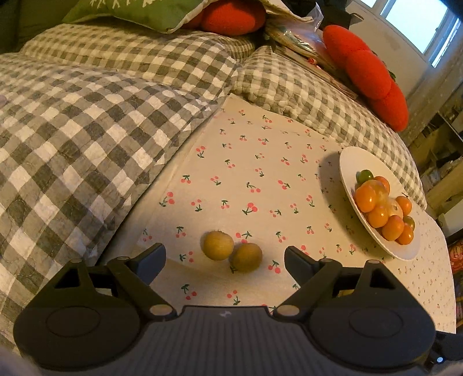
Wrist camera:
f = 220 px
Please say whether the white plate at 354,159 appears left or right of the cherry-print cloth at 259,178 in the photo. right
Is the yellow-green fruit at 217,245 narrower than a width of 1.3 cm? True or false? false
In the frame, is the yellow-green fruit at 217,245 to the right or to the left of the white plate at 354,159? left
Please state whether the white plate at 354,159 is down or up from the yellow-green fruit at 217,245 in the image frame. up
Tell me: is the yellow-green fruit at 217,245 closer to or farther from the camera than the cherry-print cloth at 259,178? closer
Seen in the photo, is the cherry-print cloth at 259,178 positioned left or right of the orange tomato at 393,229? left
If the robot picked up the white plate at 354,159 and set it down at the yellow-green fruit at 217,245, would the object move farther from the camera or closer to the camera? closer
vertically in the picture, does the white plate at 354,159 go down or up to reach the orange tomato at 393,229? down
